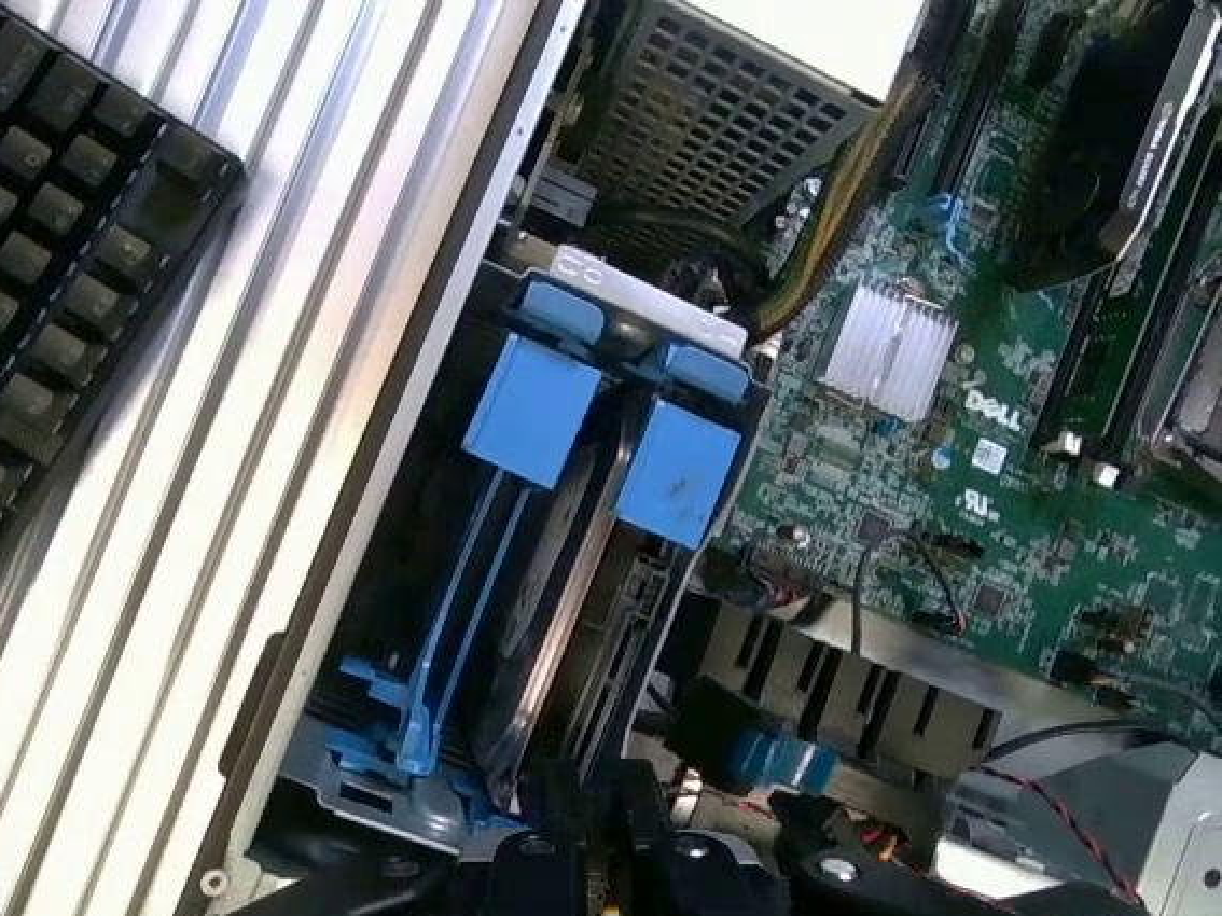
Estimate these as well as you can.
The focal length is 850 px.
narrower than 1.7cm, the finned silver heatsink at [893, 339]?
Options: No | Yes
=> No
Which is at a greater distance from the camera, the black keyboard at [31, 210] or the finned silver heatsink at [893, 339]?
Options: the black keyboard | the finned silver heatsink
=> the finned silver heatsink
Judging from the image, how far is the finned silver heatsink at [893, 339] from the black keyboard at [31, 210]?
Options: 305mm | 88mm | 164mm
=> 305mm
